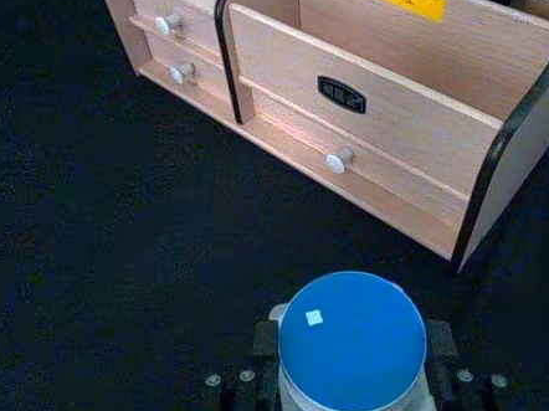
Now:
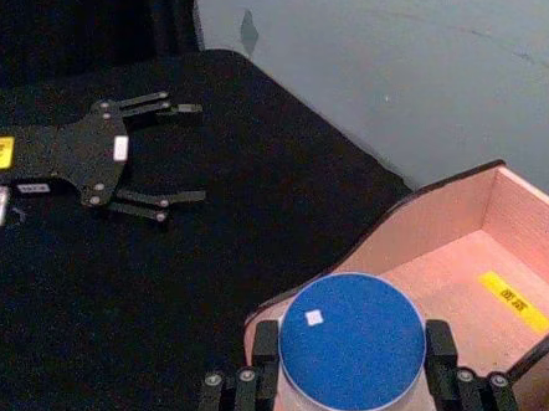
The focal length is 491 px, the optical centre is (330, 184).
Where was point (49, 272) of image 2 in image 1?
out of view
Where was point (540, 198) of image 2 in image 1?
out of view
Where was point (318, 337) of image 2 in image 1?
moved
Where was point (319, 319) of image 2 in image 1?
moved
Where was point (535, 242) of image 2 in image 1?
out of view
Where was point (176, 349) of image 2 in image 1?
[48, 63]
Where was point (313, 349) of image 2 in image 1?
moved
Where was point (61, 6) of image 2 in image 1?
out of view
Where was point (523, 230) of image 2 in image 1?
out of view
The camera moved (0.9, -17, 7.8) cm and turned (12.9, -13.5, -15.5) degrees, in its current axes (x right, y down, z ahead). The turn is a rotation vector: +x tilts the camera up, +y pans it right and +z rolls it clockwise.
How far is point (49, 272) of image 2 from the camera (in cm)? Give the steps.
In image 1: out of view, so can't triangulate
Estimated depth ≈ 42.0 cm
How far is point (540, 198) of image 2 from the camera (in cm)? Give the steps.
In image 1: out of view, so can't triangulate
Estimated depth ≈ 29.6 cm
